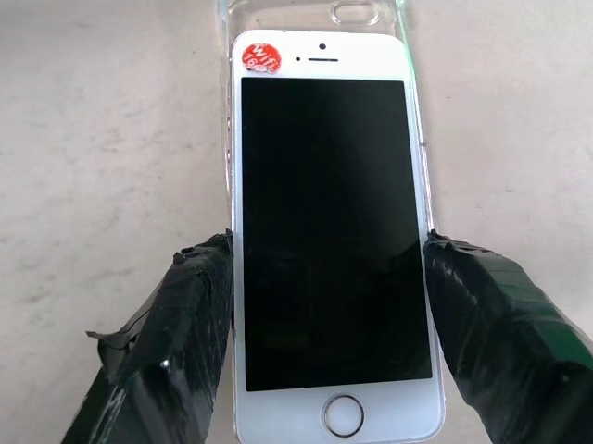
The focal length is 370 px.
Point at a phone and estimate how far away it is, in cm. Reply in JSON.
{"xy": [332, 242], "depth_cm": 9.9}
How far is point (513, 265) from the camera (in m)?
0.07
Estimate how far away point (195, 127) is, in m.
0.11
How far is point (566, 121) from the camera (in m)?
0.12
